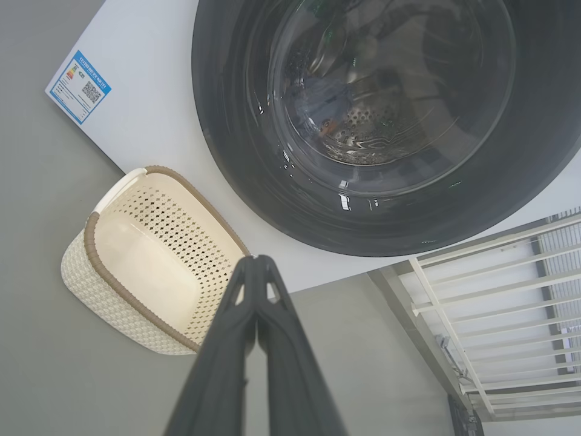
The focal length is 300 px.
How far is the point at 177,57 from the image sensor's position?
1.233ft

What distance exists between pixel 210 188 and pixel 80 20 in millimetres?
467

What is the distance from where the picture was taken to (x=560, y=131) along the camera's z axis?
342 mm

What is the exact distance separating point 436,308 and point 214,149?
70.79 inches

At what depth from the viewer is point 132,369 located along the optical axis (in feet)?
1.399

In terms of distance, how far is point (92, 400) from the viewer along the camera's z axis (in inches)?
14.45

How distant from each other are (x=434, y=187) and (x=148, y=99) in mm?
431

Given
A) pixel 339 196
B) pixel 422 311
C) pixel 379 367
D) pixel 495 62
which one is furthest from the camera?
pixel 422 311

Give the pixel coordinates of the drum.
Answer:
[361, 130]

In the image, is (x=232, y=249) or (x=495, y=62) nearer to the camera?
(x=495, y=62)

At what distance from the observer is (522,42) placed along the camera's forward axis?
31.4 centimetres

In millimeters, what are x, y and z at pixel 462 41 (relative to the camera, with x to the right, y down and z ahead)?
(195, -200, 339)

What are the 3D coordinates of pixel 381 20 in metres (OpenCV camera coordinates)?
(0.108, -0.235, 0.350)

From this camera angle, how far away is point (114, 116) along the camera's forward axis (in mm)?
444

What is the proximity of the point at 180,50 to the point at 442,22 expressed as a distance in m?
0.319

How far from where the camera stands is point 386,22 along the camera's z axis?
1.149 feet

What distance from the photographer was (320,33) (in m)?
0.368

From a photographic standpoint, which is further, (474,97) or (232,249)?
(232,249)
